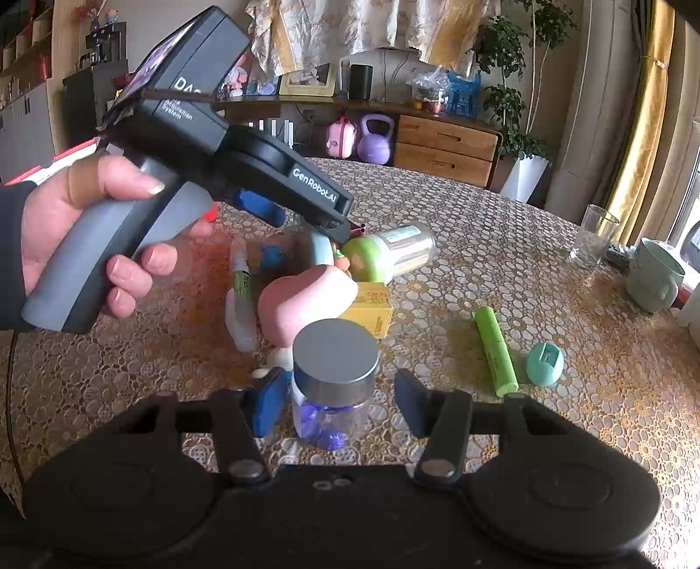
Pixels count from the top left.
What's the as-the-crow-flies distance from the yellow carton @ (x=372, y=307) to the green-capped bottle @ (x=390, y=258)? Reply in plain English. As the crow flies, the yellow carton @ (x=372, y=307) to the green-capped bottle @ (x=390, y=258) is 6.1 centimeters.
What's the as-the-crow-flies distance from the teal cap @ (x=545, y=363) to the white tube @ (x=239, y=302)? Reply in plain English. As the crow flies, the teal cap @ (x=545, y=363) to the white tube @ (x=239, y=302) is 22.4 centimeters.
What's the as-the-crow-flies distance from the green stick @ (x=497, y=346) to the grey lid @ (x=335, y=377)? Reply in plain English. As the crow flies, the green stick @ (x=497, y=346) to the grey lid @ (x=335, y=377) is 14.5 centimeters.
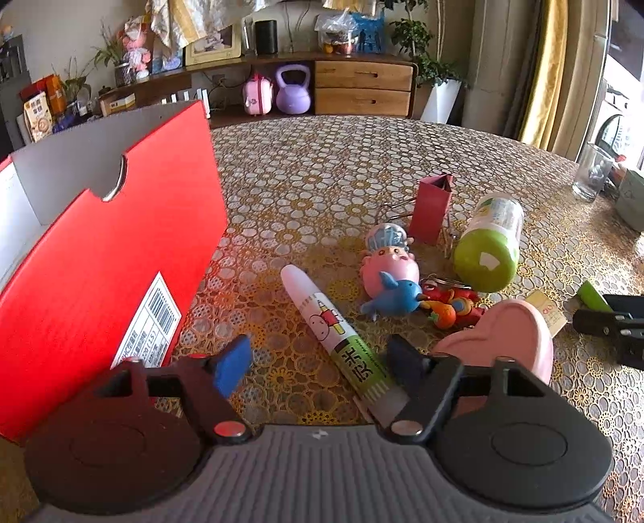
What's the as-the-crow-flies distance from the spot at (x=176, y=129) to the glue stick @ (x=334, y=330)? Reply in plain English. As the crow flies, the spot at (x=176, y=129) to the glue stick @ (x=334, y=330) is 13.7 centimeters.
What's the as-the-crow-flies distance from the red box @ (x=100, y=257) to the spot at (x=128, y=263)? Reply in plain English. As the crow flies, the red box @ (x=100, y=257) to the spot at (x=128, y=263) is 1.9 centimeters.
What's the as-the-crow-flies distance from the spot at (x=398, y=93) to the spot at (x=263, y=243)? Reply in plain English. As the crow flies, the spot at (x=398, y=93) to the spot at (x=263, y=243) is 145.0 centimeters.
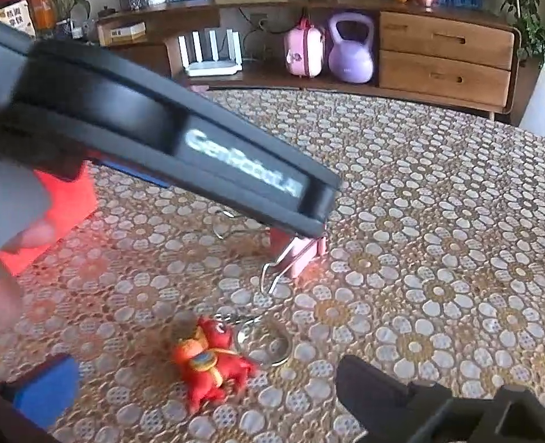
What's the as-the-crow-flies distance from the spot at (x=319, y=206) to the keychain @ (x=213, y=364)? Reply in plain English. As the crow flies, the spot at (x=319, y=206) to the keychain @ (x=213, y=364) is 9.8 centimeters.
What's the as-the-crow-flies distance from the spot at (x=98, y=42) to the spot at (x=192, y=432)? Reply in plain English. As the crow flies, the spot at (x=98, y=42) to the spot at (x=192, y=432) is 186.1 centimeters.
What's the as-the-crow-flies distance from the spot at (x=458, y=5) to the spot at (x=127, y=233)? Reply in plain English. As the crow flies, the spot at (x=458, y=5) to the spot at (x=127, y=233) is 168.3 centimeters.
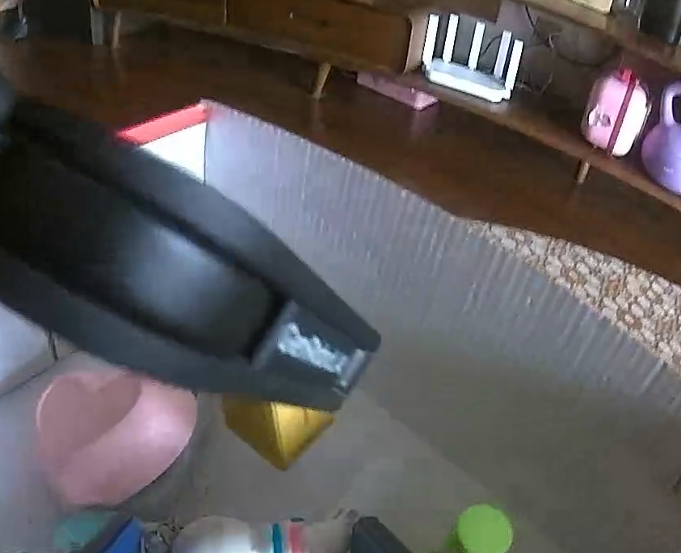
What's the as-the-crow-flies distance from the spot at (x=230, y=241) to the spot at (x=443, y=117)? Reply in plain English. As the crow flies, the spot at (x=230, y=241) to the spot at (x=443, y=117) is 178.6 centimeters.
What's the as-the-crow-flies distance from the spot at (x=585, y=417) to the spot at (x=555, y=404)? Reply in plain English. As the crow flies, the spot at (x=585, y=417) to the spot at (x=555, y=404) is 1.3 centimeters.
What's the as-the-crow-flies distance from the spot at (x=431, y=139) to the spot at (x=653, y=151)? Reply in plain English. As the crow flies, the spot at (x=431, y=139) to the spot at (x=653, y=151) is 60.8 centimeters.
